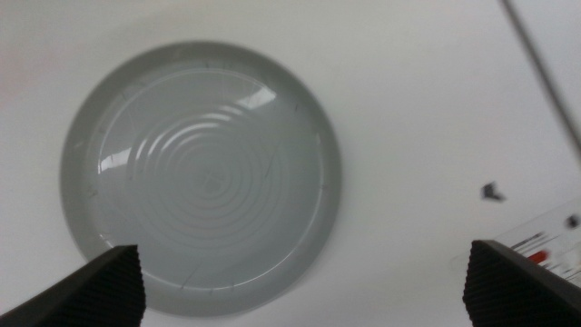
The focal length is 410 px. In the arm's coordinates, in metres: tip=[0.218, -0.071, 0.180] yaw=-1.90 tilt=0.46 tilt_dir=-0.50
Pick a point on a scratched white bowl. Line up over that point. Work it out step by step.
Scratched white bowl: pixel (201, 169)
Where the gripper would land: (279, 235)
Gap right in the picture: about -0.054 m
Gap up in the picture: about 0.045 m
Picture right, in the arm's axes = (cos(yaw), sin(yaw)) = (cos(-1.90), sin(-1.90)) = (-0.323, -0.946)
Picture up, in the arm's axes = (-sin(yaw), cos(yaw)) = (0.946, -0.323)
Move = gap right * picture right + gap up * picture up = -0.054 * (-0.323, -0.946) + 0.045 * (0.946, -0.323) = (0.060, 0.037) m
Target = tip + move = (0.218, -0.071) + (0.060, 0.037) = (0.278, -0.034) m
Length of the move = sqrt(0.060^2 + 0.037^2) = 0.070 m
Lined up already (within 0.02 m)? 0.070 >= 0.02, so no
